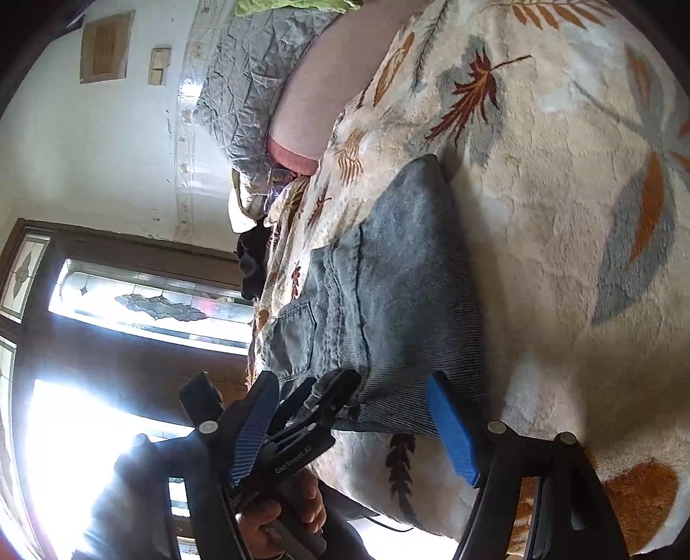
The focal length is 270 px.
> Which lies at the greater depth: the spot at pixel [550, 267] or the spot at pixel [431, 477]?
the spot at pixel [431, 477]
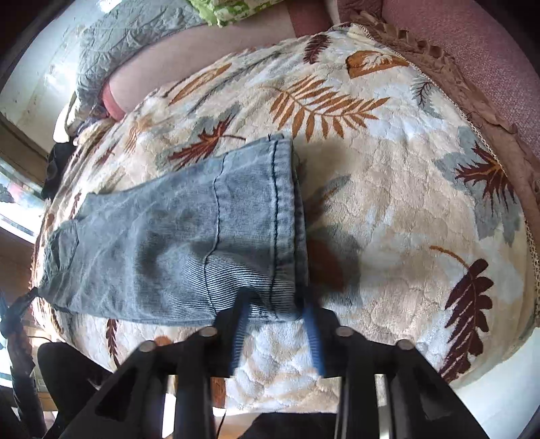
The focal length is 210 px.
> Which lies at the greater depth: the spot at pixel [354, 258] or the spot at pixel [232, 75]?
the spot at pixel [232, 75]
